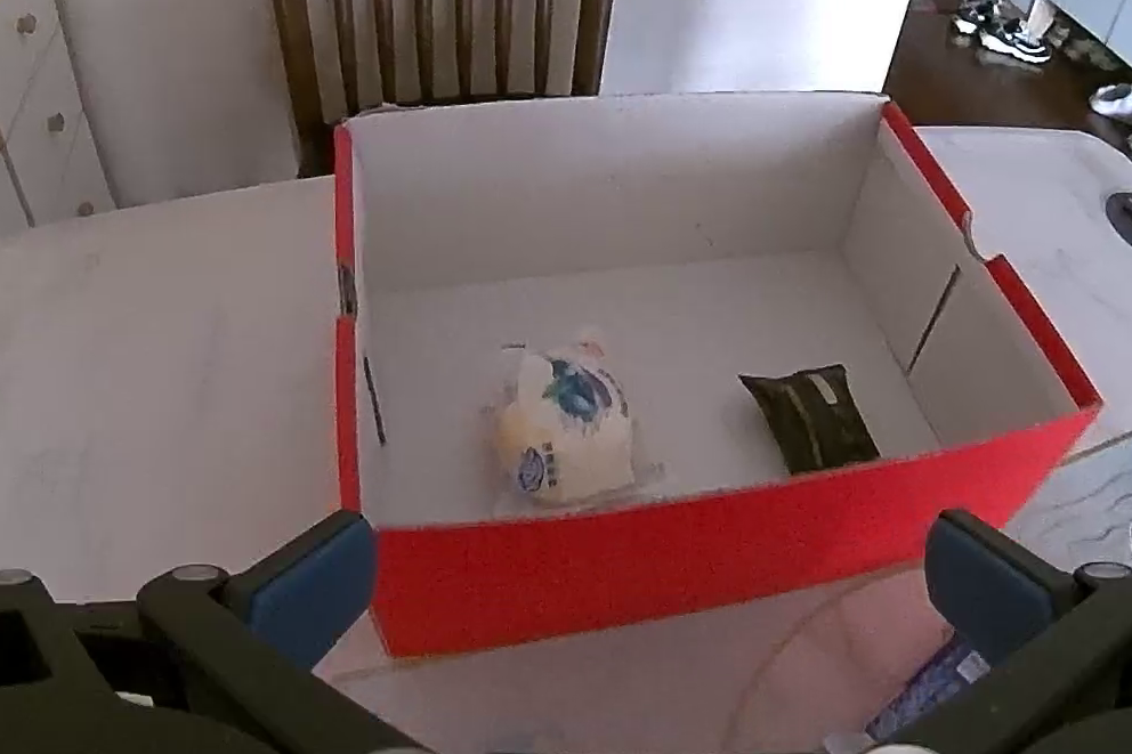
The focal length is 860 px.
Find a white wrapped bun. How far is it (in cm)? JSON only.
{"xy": [565, 434], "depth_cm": 33.5}
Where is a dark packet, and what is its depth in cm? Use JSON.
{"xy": [810, 416], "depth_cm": 37.4}
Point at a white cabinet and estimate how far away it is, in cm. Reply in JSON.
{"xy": [11, 69], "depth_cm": 68.0}
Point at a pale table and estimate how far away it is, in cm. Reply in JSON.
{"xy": [34, 331], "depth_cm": 38.2}
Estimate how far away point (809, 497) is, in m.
0.271
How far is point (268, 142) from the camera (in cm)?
112.8
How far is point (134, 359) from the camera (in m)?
0.382
